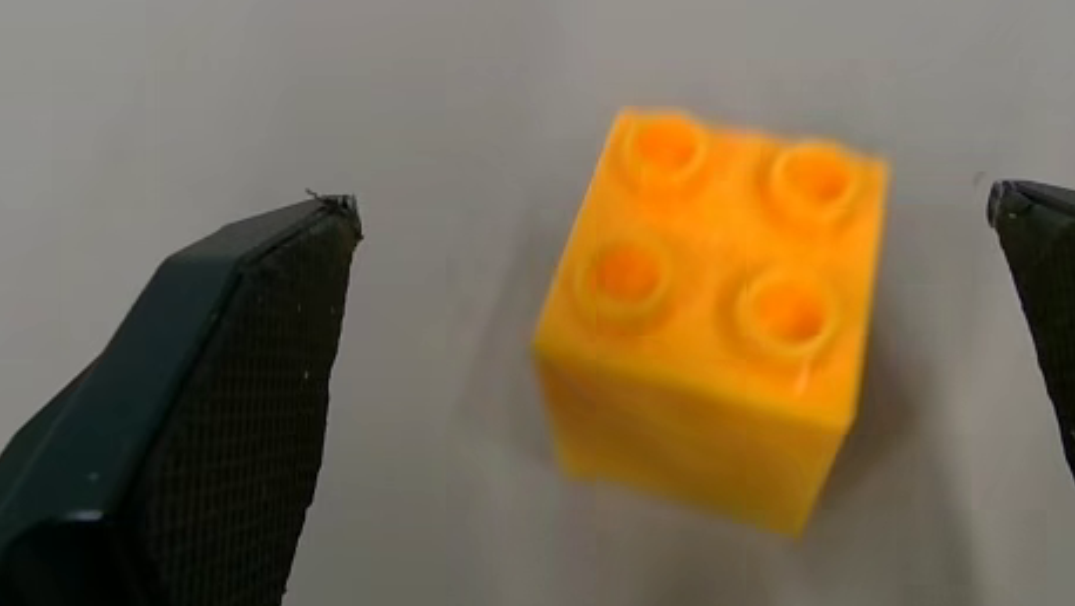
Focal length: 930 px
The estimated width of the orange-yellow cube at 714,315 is 0.035 metres.
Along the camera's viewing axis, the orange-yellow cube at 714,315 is 0.103 metres out.
